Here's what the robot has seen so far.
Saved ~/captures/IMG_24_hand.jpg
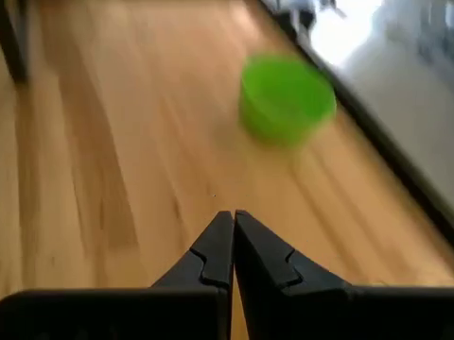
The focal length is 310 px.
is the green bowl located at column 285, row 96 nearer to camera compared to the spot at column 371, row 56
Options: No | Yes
Yes
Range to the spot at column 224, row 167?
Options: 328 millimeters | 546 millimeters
328 millimeters
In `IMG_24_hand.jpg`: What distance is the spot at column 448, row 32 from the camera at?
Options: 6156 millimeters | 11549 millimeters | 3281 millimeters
3281 millimeters
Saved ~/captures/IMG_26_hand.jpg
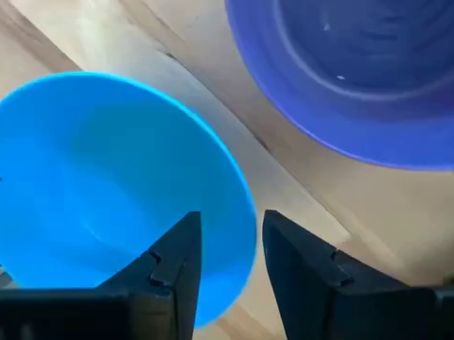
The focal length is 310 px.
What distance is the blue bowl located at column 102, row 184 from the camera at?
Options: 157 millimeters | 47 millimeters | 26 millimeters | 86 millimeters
157 millimeters
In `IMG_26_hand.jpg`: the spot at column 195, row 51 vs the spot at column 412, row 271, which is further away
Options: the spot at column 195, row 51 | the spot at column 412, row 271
the spot at column 412, row 271
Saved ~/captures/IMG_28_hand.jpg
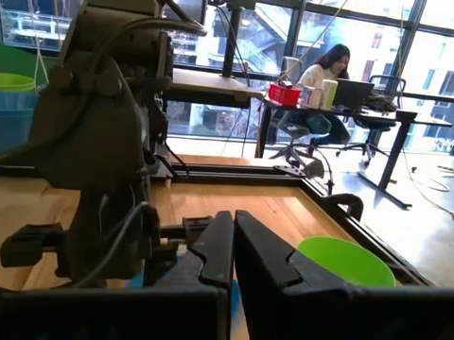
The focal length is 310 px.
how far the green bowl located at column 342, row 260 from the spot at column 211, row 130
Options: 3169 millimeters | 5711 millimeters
3169 millimeters
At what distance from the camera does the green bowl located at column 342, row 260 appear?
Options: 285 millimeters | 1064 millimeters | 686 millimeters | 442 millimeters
442 millimeters
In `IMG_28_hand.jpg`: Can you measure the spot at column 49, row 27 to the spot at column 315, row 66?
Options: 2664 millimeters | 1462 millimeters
2664 millimeters
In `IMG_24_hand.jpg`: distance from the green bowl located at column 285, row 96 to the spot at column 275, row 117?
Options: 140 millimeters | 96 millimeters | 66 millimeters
96 millimeters
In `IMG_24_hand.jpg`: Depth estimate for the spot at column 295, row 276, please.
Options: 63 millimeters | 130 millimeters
63 millimeters
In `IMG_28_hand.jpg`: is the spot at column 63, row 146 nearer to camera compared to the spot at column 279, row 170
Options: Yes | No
Yes
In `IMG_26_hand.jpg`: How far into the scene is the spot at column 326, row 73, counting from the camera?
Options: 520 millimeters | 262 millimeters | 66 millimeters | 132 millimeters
132 millimeters
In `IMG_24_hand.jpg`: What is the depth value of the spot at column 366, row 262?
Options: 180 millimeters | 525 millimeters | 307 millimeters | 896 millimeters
307 millimeters
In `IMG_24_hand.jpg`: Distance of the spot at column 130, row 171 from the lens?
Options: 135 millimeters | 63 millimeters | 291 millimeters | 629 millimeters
291 millimeters
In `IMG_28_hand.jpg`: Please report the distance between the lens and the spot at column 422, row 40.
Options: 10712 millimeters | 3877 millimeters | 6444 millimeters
3877 millimeters
